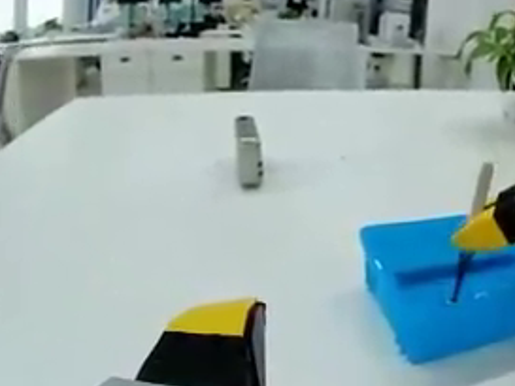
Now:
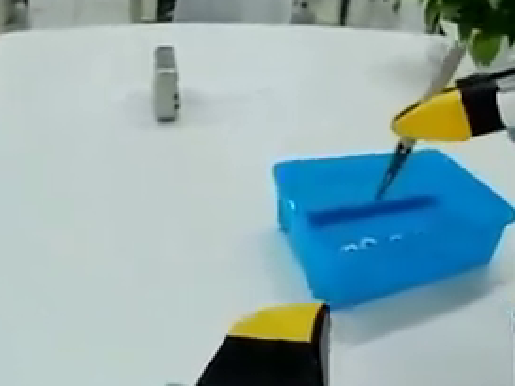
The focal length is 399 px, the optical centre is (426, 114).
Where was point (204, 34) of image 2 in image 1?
[282, 102]
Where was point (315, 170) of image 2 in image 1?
[401, 232]
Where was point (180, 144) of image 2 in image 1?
[263, 209]
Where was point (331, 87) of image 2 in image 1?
[410, 150]
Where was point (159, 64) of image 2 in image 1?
[240, 134]
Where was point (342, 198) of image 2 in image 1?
[428, 258]
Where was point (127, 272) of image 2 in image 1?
hidden
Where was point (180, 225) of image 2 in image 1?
[268, 285]
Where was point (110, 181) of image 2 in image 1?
[197, 243]
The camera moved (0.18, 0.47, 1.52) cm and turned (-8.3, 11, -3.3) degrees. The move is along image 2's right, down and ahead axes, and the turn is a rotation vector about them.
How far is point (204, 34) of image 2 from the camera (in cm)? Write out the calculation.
Same point in image 1: (282, 102)
Lens distortion: too large to triangulate
Depth by eye: about 85.1 cm
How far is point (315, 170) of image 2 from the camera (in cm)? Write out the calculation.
Same point in image 1: (401, 232)
Lens distortion: small
Corrected for the turn = (401, 232) rotated by (8.3, -11, 3.3) degrees = (319, 170)
Shift in x = 319 - 315 = 4 px, too small to triangulate
Depth by eye: about 31.8 cm
